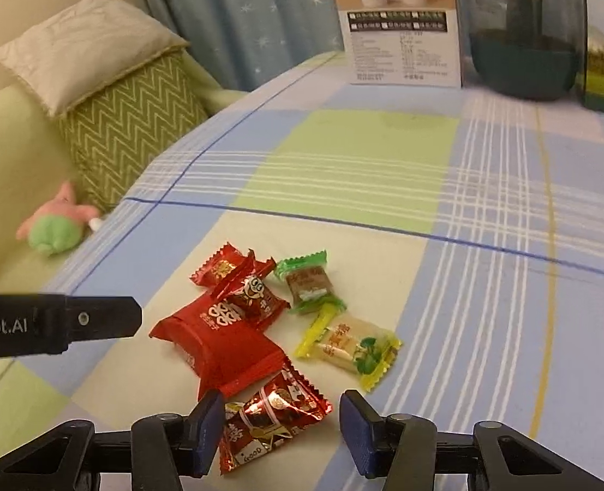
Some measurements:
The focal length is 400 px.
Question: Tell me how far it is between the surface at (382,202) and the surface at (324,208). Tell me briefly.
Answer: 4.0 centimetres

Question: What's the camera depth reading for the surface at (120,47)? Tell me briefly.
Answer: It's 92.7 centimetres away.

Question: Is the surface at (324,208) out past 22 centimetres from the camera? Answer yes or no.
Answer: Yes

